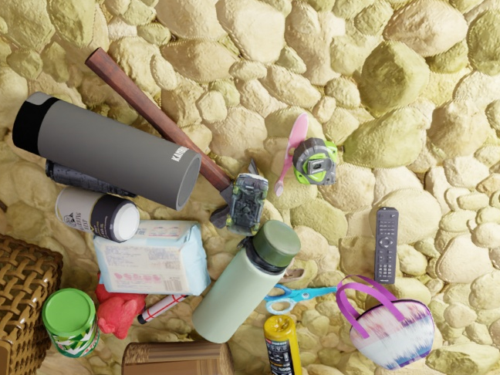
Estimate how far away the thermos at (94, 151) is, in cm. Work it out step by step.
Opposite edges: (16, 116), (195, 184)
True span across the line of sight: about 25.7 cm
Span in the image = sqrt((195 - 16)^2 + (184 - 116)^2) = 191 px
Focal length: about 710 px
Depth = focal length * true span / span in the image = 710 * 25.7 / 191 = 95.5 cm
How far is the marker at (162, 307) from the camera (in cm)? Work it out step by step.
Opposite edges: (139, 323), (184, 294)
True span across the line of sight: about 8.9 cm
Span in the image = sqrt((184 - 139)^2 + (323 - 294)^2) = 54 px
Depth = focal length * true span / span in the image = 710 * 8.9 / 54 = 117.0 cm
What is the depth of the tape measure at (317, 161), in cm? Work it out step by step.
Opposite edges: (314, 137), (314, 184)
True span across the line of sight: about 6.4 cm
Span in the image = 184 - 137 = 47 px
Depth = focal length * true span / span in the image = 710 * 6.4 / 47 = 96.7 cm
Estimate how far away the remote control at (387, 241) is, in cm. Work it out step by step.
Opposite edges: (388, 206), (385, 284)
True span across the line of sight: about 11.4 cm
Span in the image = sqrt((388 - 385)^2 + (284 - 206)^2) = 78 px
Depth = focal length * true span / span in the image = 710 * 11.4 / 78 = 103.8 cm
